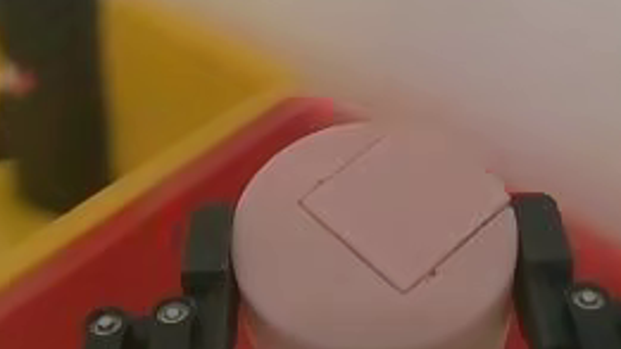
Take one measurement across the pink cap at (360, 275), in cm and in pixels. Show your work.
Real span ~ 4.6 cm
Opposite edges: (239, 280), (513, 269)
Span in the image = sqrt((513 - 239)**2 + (280 - 269)**2) = 274 px
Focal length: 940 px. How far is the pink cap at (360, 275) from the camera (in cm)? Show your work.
Depth = focal length * real span / span in the image = 940 * 4.6 / 274 = 15.8 cm
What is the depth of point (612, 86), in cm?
34.2
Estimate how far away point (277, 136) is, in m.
0.368
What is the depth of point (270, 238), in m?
0.161
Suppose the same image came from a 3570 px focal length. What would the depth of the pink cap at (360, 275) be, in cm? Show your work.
Depth = focal length * real span / span in the image = 3570 * 4.6 / 274 = 59.9 cm
